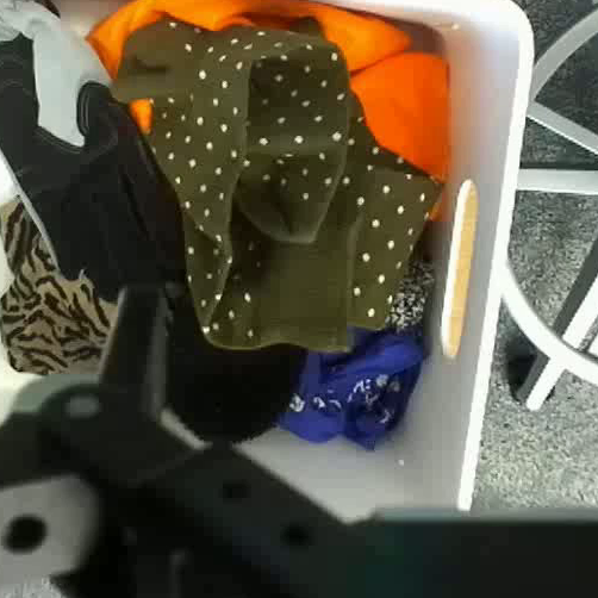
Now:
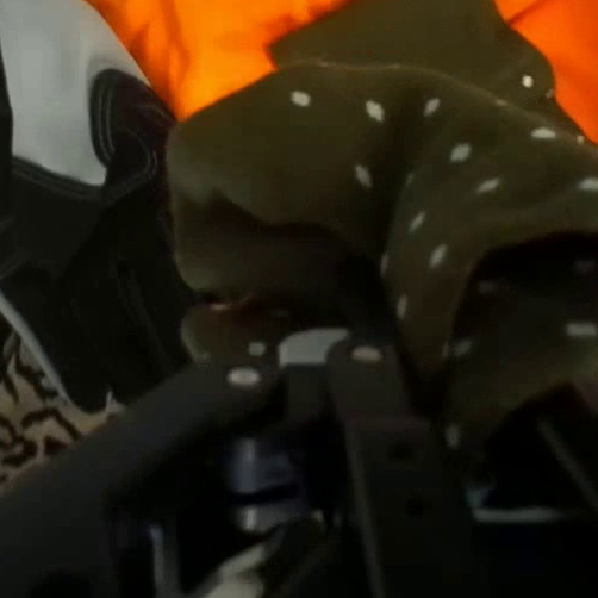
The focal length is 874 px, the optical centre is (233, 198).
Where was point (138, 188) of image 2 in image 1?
[107, 152]
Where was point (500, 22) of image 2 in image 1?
[331, 73]
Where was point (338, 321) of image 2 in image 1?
moved
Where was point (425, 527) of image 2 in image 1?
on the gripper
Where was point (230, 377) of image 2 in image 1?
on the gripper
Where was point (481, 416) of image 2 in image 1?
on the gripper
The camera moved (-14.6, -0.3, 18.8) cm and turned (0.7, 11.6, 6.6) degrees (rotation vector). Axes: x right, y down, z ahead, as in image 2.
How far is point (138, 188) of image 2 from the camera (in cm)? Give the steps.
In image 1: (107, 152)
Lens distortion: small
Corrected for the turn = (107, 152) rotated by (-0.7, -11.6, -6.6) degrees = (-85, 187)
Parallax in x = -85 - 138 = -223 px
Pixels from centre = -85 - 233 = -318 px
Depth = (focal length * move right - pixels from centre * move ahead) / parallax = (874 * (-14.6) - (-318) * 18.8) / (-223) = (-12760.4 - (-5978.4)) / (-223) = -6782 / (-223) = 30.4 cm
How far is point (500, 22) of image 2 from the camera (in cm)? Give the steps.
In image 1: (331, 73)
Lens distortion: small
Corrected for the turn = (331, 73) rotated by (-0.7, -11.6, -6.6) degrees = (139, 84)
Parallax in x = 139 - 500 = -361 px
Pixels from centre = 139 - 233 = -94 px
Depth = (focal length * move right - pixels from centre * move ahead) / parallax = (874 * (-14.6) - (-94) * 18.8) / (-361) = (-12760.4 - (-1767.2)) / (-361) = -10993.2 / (-361) = 30.5 cm
